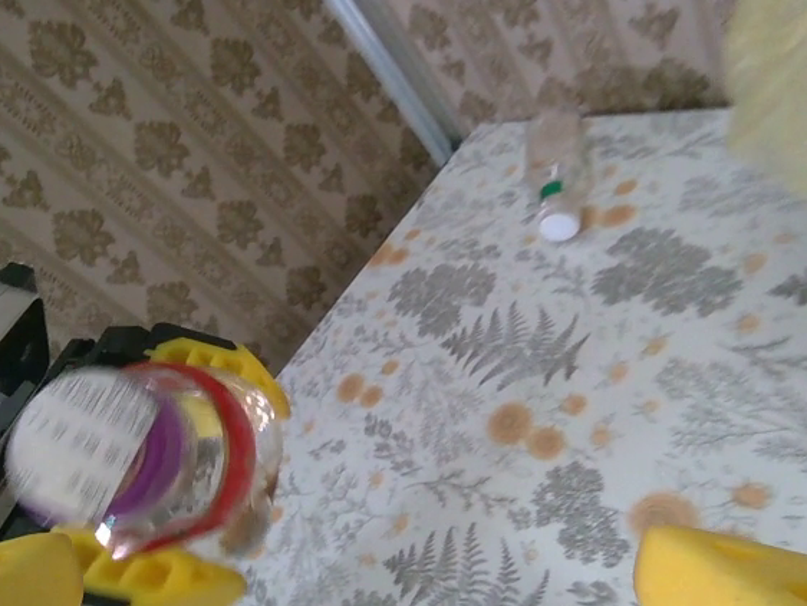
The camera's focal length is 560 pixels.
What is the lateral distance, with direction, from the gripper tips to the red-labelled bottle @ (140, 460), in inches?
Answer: 2.0 inches to the left.
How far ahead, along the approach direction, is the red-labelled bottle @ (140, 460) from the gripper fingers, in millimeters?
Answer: Approx. 37 millimeters.
